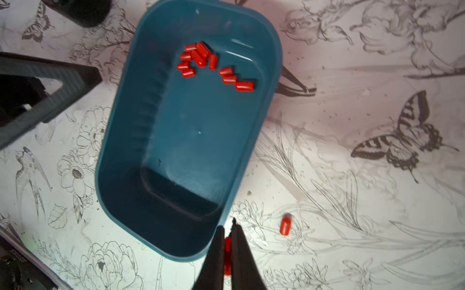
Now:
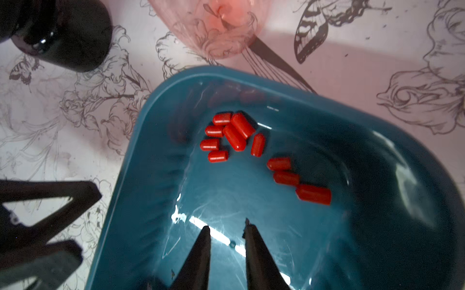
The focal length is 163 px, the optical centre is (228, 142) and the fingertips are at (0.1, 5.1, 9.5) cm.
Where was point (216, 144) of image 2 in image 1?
[187, 65]
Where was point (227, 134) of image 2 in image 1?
[193, 55]
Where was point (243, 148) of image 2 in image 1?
[204, 65]
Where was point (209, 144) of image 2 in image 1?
[182, 65]
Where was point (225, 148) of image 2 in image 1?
[193, 68]
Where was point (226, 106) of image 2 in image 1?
[193, 38]
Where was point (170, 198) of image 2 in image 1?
[156, 105]
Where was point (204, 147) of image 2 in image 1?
[179, 68]
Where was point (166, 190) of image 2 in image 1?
[154, 97]
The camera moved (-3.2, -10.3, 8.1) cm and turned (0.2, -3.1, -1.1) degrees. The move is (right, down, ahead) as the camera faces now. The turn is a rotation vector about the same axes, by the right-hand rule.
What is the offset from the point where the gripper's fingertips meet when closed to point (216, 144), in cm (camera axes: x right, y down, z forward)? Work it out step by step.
Match in image 1: (187, 65)
Lens distortion: small, but non-square pixels can throw off triangulation
Estimated depth ≈ 14.9 cm
Right of the camera = (x − centre x) × depth ÷ focal length = (216 − 228) × 14.9 ÷ 163 = -1.1 cm
Down from the camera = (y − centre y) × depth ÷ focal length = (144 − 142) × 14.9 ÷ 163 = 0.2 cm
From the fingertips = (right, down, depth) − fingertips = (-1.1, 0.2, 14.9) − (0.1, 5.1, 9.5) = (-1.2, -4.9, 5.4) cm
Between the fingers? no
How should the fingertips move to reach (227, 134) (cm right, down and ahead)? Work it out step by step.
Match in image 1: (193, 55)
Lens distortion: small, but non-square pixels can throw off triangulation
Estimated depth ≈ 14.3 cm
Right of the camera = (x − centre x) × depth ÷ focal length = (227 − 228) × 14.3 ÷ 163 = -0.1 cm
Down from the camera = (y − centre y) × depth ÷ focal length = (134 − 142) × 14.3 ÷ 163 = -0.7 cm
From the fingertips = (right, down, depth) − fingertips = (-0.1, -0.7, 14.3) − (0.1, 5.1, 9.5) = (-0.2, -5.8, 4.8) cm
Between the fingers? no
